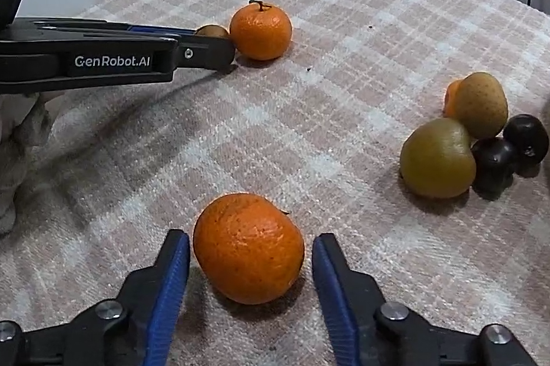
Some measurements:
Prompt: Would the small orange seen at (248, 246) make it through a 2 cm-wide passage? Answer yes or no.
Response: no

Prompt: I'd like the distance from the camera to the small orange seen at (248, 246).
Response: 10.7 cm

